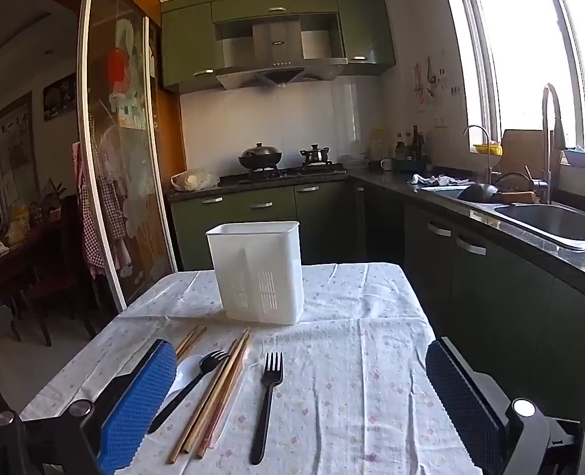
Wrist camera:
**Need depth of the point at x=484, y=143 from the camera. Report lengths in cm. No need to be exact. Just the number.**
144

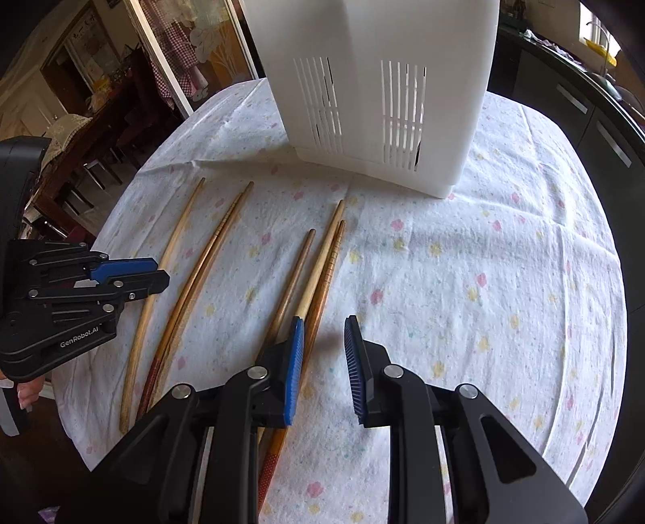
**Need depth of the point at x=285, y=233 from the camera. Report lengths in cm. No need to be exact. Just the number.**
17

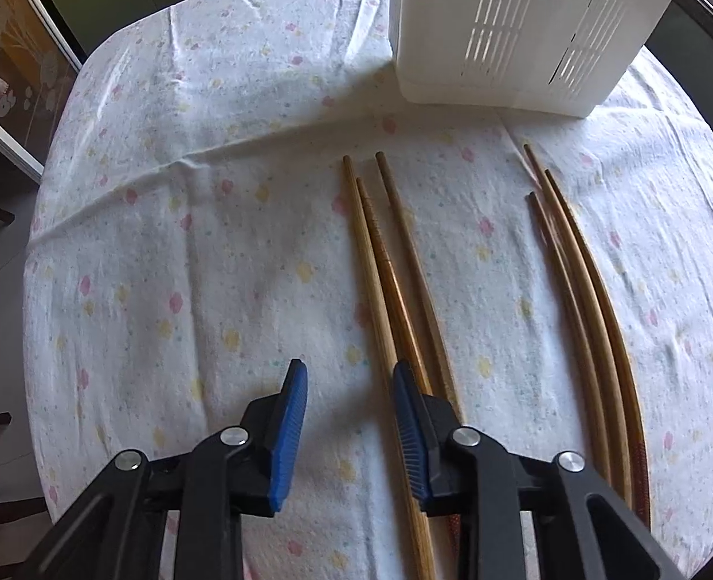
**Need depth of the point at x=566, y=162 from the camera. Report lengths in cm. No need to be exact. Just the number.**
16

